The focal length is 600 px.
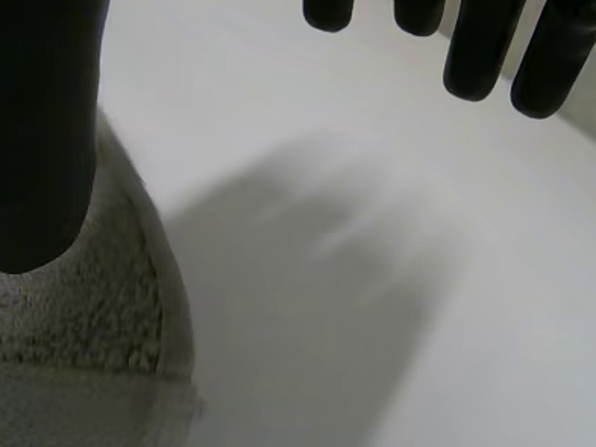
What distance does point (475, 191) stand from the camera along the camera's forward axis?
0.408 metres

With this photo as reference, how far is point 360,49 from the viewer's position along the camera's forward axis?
0.469 metres

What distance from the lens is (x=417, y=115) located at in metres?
0.440

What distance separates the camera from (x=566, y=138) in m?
0.511

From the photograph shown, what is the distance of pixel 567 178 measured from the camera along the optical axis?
1.526 ft

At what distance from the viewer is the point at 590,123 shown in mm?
528

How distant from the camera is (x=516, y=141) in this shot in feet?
1.549

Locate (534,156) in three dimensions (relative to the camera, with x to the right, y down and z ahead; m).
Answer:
(0.188, -0.053, 0.466)

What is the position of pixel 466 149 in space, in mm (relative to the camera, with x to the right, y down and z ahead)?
(124, -55, 437)

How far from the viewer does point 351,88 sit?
0.430m

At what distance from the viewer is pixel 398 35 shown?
20.07 inches
